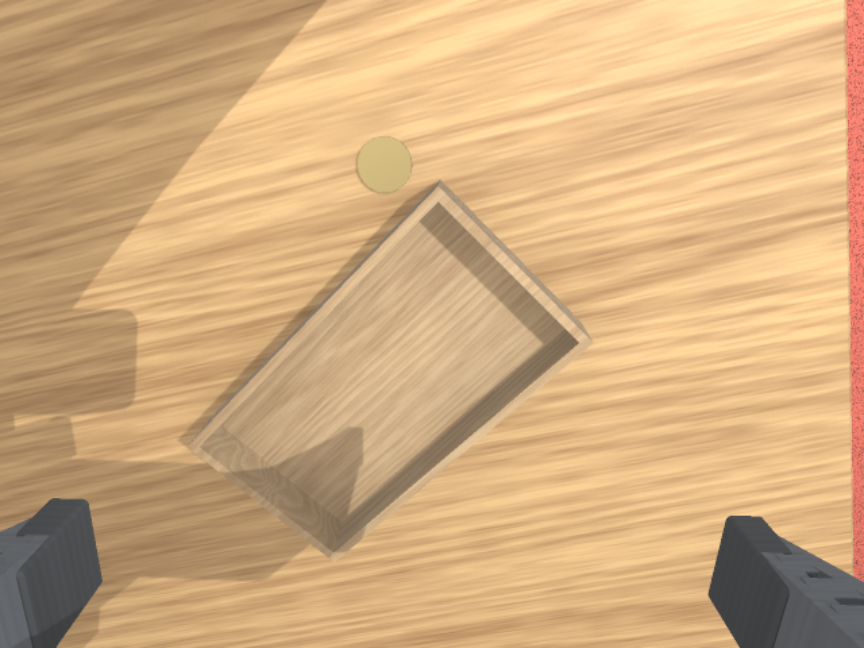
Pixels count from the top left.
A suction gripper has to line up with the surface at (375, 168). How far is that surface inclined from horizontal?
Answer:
0 degrees
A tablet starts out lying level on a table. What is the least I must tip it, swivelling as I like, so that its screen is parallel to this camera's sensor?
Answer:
20 degrees
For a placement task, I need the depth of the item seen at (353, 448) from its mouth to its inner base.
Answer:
21 mm
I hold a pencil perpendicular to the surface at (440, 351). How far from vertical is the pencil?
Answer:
0 degrees
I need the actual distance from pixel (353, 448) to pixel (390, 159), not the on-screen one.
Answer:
132 mm
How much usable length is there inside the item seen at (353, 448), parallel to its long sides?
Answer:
148 mm
